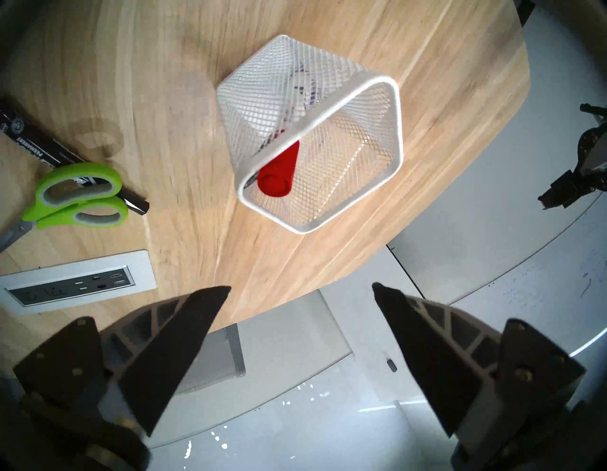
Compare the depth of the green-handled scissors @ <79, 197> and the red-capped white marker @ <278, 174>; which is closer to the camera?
red-capped white marker
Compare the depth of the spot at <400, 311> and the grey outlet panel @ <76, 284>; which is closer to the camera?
spot at <400, 311>
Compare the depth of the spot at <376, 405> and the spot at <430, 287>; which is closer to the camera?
spot at <430, 287>
